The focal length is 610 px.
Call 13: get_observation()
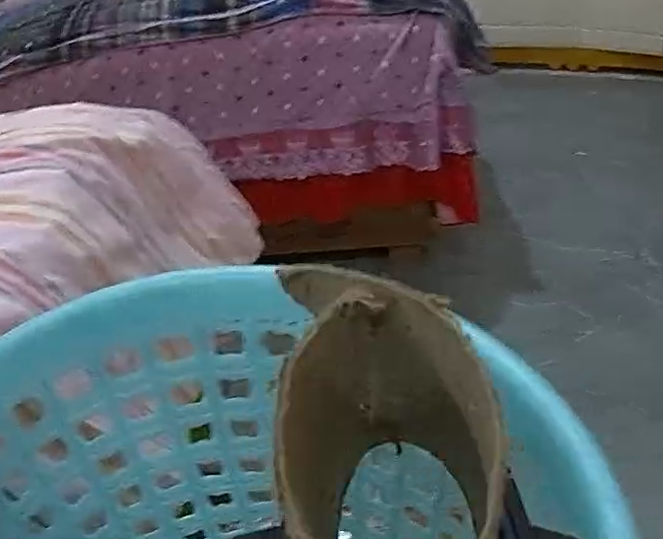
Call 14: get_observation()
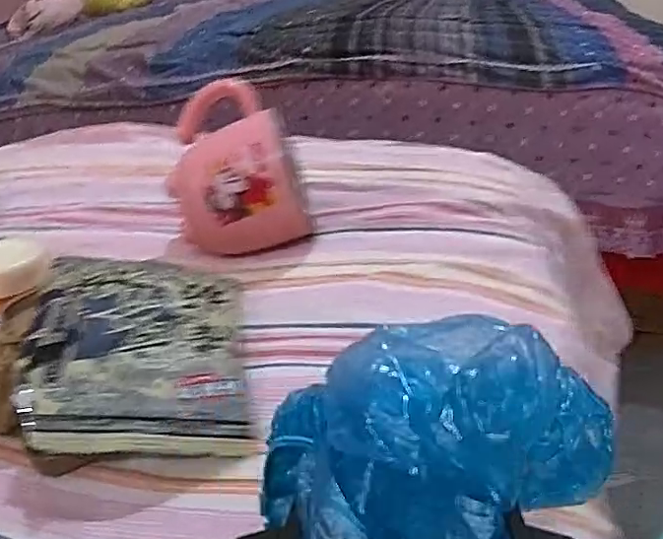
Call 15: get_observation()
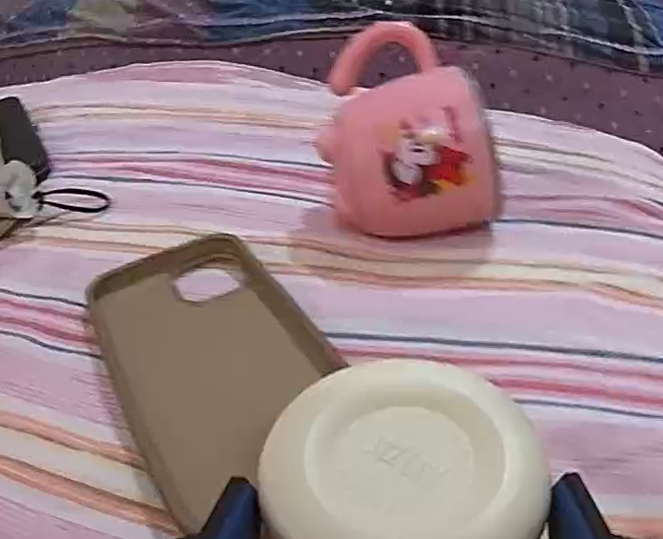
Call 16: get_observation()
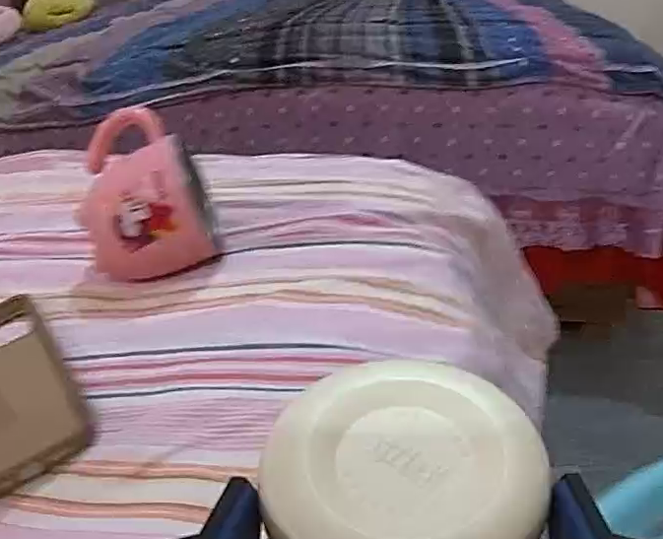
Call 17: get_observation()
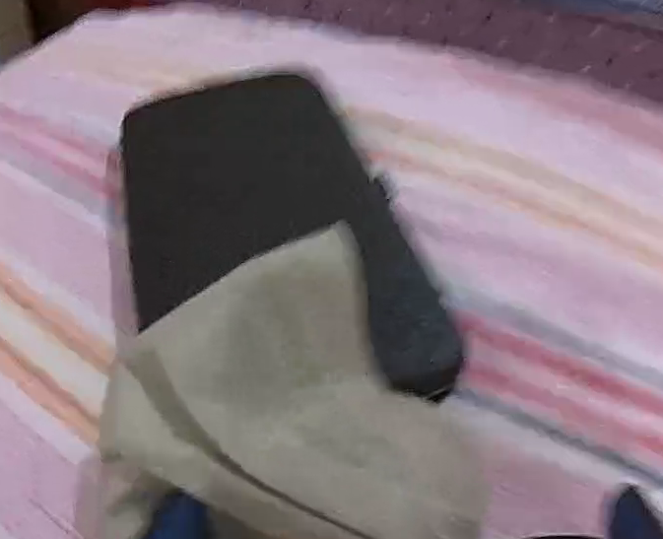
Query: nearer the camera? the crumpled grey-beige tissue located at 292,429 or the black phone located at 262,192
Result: crumpled grey-beige tissue
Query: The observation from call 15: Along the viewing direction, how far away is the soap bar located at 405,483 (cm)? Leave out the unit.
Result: 10.3
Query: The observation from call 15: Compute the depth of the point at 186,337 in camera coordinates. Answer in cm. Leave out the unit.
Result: 23.4
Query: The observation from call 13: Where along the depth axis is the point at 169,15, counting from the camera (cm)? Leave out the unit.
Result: 87.9
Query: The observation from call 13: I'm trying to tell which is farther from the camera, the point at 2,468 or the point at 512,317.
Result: point at 512,317
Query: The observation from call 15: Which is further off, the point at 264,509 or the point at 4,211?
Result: point at 4,211
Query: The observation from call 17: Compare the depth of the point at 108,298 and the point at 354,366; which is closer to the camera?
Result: point at 354,366
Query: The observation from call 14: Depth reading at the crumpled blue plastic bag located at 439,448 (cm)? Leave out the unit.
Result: 9.5
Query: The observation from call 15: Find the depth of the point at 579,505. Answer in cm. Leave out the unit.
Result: 9.5
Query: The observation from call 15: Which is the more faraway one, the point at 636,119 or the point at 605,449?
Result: point at 636,119
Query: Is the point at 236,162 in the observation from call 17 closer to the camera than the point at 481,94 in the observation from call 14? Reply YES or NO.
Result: YES.
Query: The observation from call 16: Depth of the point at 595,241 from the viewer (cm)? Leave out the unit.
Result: 88.4
